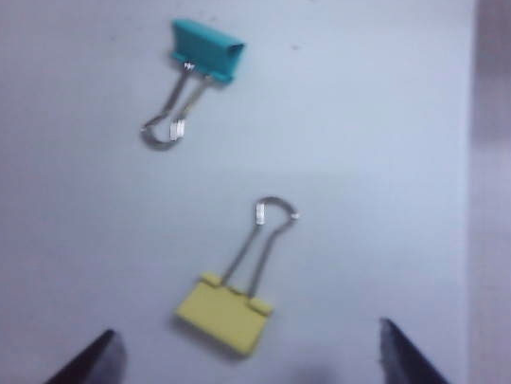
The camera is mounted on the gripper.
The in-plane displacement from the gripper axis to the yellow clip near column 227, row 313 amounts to 10 mm to the left and 23 mm down.
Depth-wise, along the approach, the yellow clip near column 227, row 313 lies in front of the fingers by 27 mm.
